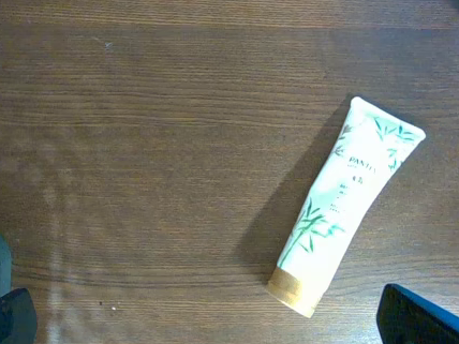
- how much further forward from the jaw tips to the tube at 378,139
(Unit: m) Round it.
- about 0.25 metres
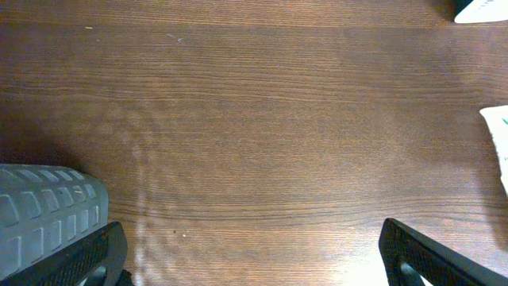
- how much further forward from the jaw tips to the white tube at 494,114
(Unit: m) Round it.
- about 0.27 metres
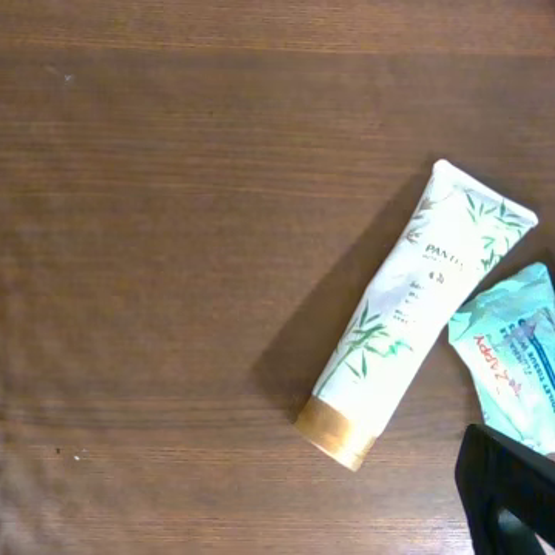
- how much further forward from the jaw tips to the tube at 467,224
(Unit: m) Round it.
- about 0.24 metres
